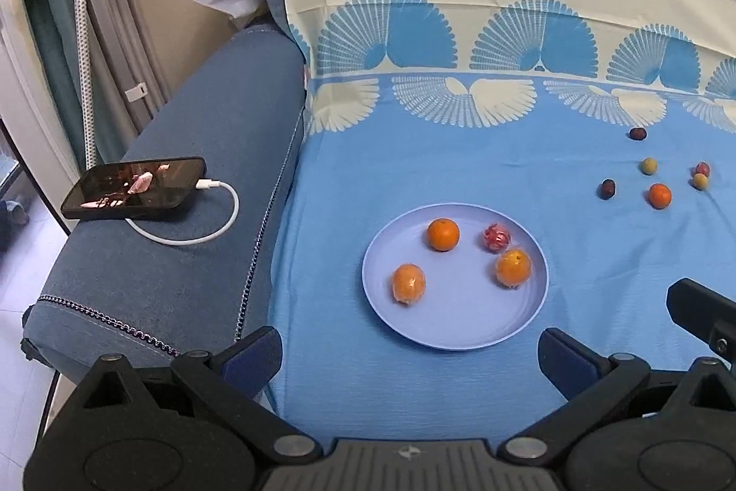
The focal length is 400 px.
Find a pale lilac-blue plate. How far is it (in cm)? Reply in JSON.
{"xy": [509, 332], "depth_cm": 37.6}
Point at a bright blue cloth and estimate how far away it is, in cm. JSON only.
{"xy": [477, 157], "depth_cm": 58.9}
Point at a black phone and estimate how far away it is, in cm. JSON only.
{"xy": [132, 188], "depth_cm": 30.5}
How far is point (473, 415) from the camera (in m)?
0.327
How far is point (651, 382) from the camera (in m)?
0.081
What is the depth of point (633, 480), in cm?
4.6
